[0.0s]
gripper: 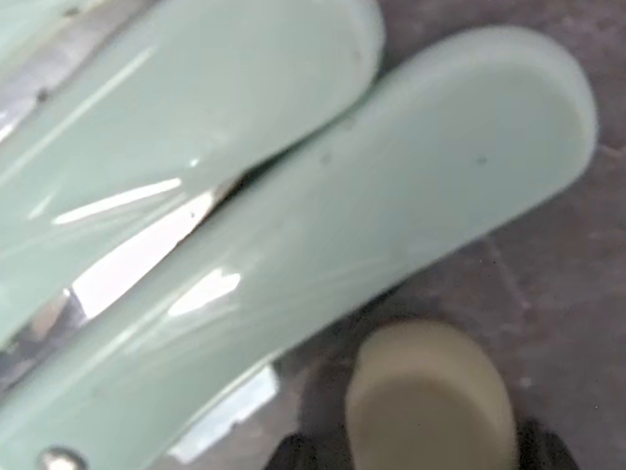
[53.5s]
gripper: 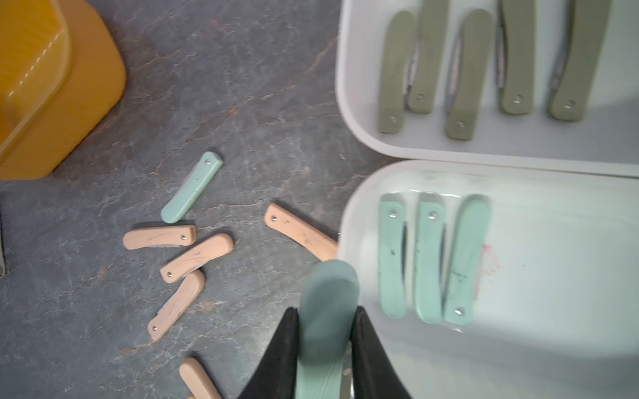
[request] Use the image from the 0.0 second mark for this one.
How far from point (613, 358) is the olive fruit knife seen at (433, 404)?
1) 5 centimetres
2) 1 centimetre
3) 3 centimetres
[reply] 3)
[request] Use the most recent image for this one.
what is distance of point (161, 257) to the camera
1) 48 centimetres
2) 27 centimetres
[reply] 2)
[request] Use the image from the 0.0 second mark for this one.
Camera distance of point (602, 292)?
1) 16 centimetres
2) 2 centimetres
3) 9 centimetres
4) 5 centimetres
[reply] 3)
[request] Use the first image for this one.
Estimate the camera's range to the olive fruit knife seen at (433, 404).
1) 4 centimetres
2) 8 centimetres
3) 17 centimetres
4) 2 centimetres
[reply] 2)
